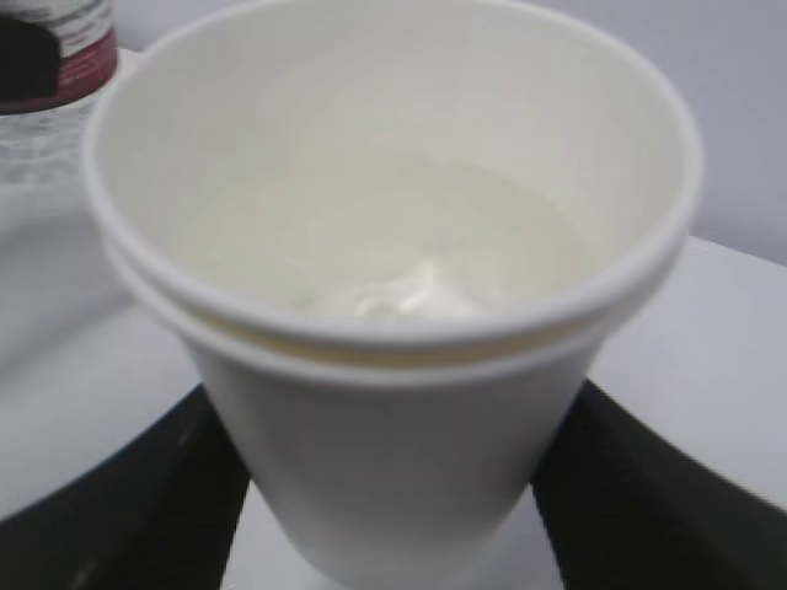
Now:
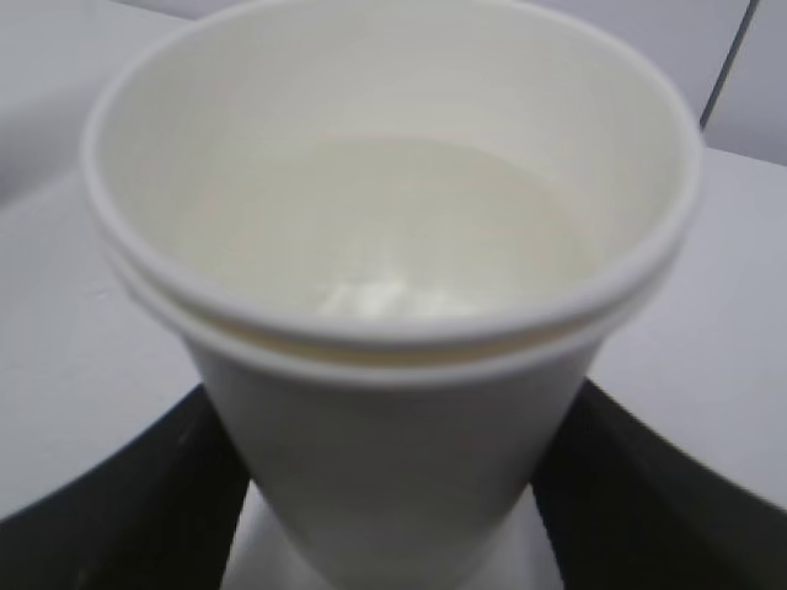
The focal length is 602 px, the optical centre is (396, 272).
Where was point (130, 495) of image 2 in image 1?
on the gripper
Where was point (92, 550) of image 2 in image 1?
on the gripper
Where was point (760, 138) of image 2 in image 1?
out of view
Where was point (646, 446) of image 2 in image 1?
on the gripper
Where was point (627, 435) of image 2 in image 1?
on the gripper
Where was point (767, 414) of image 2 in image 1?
out of view
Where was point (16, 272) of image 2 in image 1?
hidden
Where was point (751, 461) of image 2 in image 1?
out of view
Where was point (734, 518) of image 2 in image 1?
on the gripper
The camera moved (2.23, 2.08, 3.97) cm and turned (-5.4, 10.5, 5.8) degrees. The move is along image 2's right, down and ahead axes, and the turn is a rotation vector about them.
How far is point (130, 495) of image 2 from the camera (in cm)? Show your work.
Match in image 1: it moves with the camera, so can't triangulate
Depth ≈ 7.3 cm
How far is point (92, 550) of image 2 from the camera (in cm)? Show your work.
Match in image 1: it moves with the camera, so can't triangulate
Depth ≈ 6.2 cm
